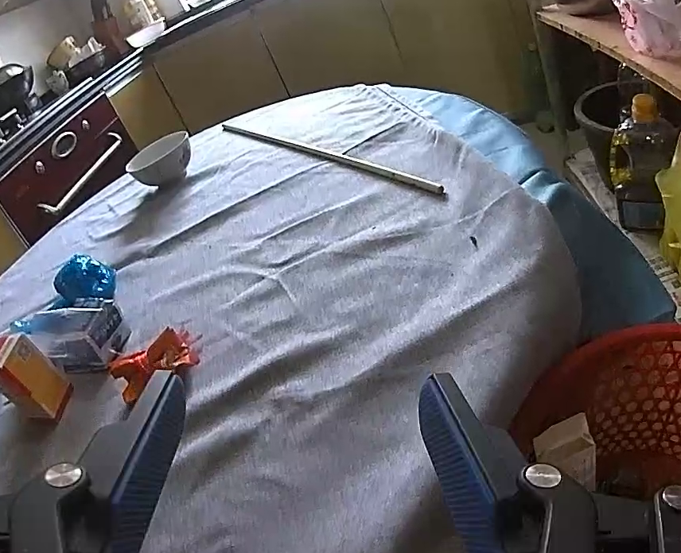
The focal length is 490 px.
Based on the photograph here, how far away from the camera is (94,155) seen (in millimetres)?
1193

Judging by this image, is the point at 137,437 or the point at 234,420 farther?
the point at 234,420

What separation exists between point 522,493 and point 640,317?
47.2 centimetres

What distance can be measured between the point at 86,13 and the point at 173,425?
2.457 metres

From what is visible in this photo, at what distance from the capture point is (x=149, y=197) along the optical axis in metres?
0.732

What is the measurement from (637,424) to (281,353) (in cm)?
30.8

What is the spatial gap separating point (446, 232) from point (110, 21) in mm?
2101

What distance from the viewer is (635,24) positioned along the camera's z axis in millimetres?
525

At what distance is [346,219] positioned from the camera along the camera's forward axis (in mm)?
474

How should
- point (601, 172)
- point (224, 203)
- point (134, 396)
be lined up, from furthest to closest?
point (601, 172)
point (224, 203)
point (134, 396)

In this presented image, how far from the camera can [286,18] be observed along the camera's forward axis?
148.5 centimetres

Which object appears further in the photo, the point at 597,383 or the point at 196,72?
the point at 196,72

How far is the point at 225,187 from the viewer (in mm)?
641

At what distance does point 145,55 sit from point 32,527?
5.980 ft

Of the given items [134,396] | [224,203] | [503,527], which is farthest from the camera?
[224,203]

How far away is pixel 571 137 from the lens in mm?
1128

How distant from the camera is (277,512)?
0.862 feet

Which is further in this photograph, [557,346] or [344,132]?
[344,132]

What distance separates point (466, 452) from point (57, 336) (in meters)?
0.455

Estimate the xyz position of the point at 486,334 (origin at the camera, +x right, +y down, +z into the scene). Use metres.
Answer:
(0.093, 0.038, 0.301)

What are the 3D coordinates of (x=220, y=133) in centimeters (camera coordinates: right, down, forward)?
(-21.9, -26.4, 85.5)

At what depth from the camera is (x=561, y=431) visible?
31.4 cm

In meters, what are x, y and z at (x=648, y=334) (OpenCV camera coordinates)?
(0.232, 0.046, 0.313)
